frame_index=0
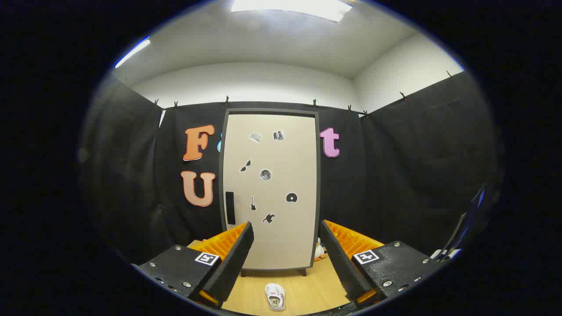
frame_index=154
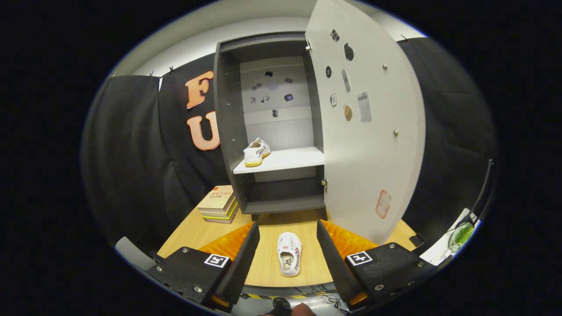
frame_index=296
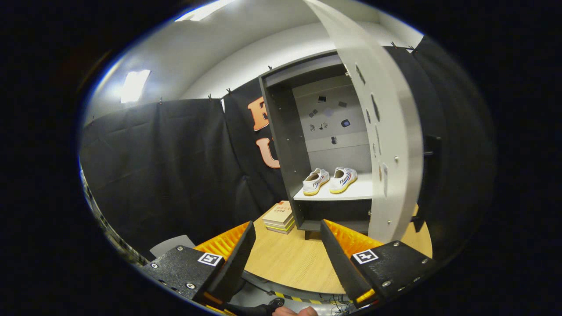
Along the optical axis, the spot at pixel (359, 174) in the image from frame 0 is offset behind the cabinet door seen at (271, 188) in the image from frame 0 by 27.4 in.
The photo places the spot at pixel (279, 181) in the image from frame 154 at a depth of 28.7 in.
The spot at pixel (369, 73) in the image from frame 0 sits 47.3 in from the camera.
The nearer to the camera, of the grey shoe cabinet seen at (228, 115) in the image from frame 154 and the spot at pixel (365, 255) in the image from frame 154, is the spot at pixel (365, 255) in the image from frame 154.
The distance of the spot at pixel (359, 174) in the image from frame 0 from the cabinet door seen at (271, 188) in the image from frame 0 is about 39.6 in.
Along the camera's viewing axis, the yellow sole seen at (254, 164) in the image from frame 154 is 18.8 in out.
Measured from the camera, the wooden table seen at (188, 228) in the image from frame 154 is 20.8 in away.
